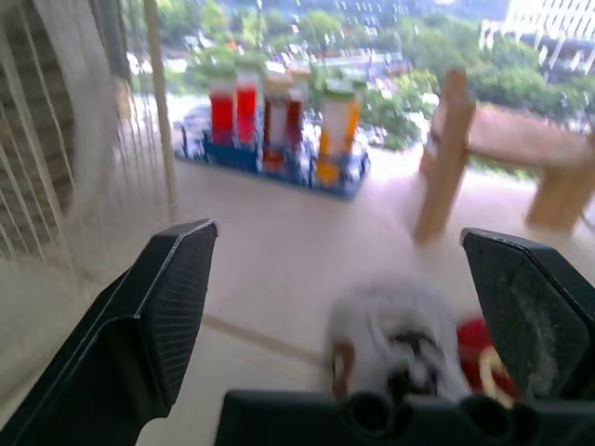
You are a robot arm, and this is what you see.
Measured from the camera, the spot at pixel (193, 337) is 0.082 meters away.
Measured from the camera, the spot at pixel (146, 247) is 0.076 meters away.
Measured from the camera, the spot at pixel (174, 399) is 0.071 meters away.
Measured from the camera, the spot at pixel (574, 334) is 0.062 meters away.
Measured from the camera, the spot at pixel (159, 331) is 0.065 meters away.
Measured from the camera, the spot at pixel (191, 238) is 0.084 meters away.
